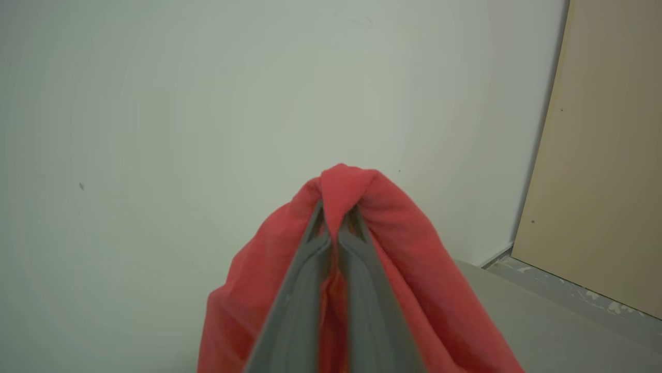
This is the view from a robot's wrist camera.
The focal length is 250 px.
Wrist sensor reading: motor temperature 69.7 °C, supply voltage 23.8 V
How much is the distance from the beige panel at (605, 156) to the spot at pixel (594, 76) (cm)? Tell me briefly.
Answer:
About 29 centimetres.
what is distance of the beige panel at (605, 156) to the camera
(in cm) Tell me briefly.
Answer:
85 centimetres, roughly.
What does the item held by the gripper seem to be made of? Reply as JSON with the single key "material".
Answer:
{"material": "fabric"}
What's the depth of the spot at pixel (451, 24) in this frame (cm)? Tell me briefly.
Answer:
60 centimetres or so.
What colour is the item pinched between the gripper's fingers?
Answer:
Red
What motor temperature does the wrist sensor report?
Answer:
The wrist sensor reports a motor temperature of 69.7 °C.
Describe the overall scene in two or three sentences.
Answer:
A gripper with two grey fingers holds up a draped piece of red cloth in the centre of the view. Behind it is a plain, pale surface with a few small marks. A flat beige panel stands at the right, with a scuffed, grey strip along its lower edge.
